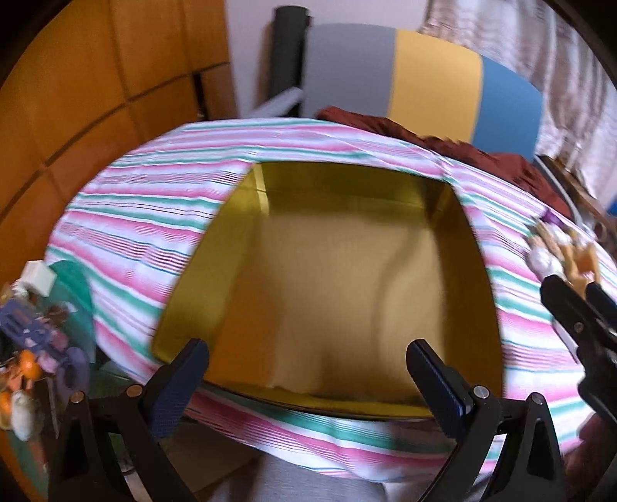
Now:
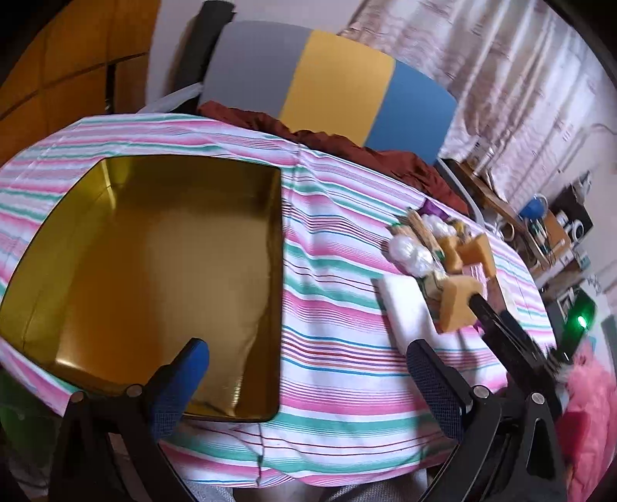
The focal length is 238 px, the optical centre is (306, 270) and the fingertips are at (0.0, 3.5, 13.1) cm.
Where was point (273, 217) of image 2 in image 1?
[440, 228]
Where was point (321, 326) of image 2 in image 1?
[502, 330]
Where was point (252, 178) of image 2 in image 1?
[421, 190]
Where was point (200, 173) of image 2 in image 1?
[359, 181]
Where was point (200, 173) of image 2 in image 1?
[359, 182]
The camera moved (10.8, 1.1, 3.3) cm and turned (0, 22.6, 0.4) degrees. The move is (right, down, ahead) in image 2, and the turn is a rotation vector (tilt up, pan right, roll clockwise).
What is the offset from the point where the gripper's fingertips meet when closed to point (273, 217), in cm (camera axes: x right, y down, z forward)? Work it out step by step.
Match in image 1: (440, 228)
Lens distortion: too large to triangulate
Estimated depth: about 27.2 cm
Right of the camera = (x - centre x) * depth / focal length = (273 - 306) * 27.2 / 238 = -3.8 cm
Down from the camera = (y - centre y) * depth / focal length = (217 - 270) * 27.2 / 238 = -6.1 cm
Offset = (right, down, depth) - fingertips = (-3.8, -6.1, 27.2) - (0.0, 3.5, 13.1) = (-3.8, -9.6, 14.1) cm
Would closing now pinch that exact spot? no
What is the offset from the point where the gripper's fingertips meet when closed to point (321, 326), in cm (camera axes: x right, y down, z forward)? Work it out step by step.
Match in image 1: (502, 330)
Lens distortion: too large to triangulate
Estimated depth: about 22.4 cm
Right of the camera: about 1.5 cm
Down from the camera: about 5.4 cm
Offset = (right, down, depth) - fingertips = (1.5, 5.4, 22.4) - (0.0, 3.5, 13.1) = (1.5, 1.9, 9.3) cm
Would closing now pinch that exact spot? no
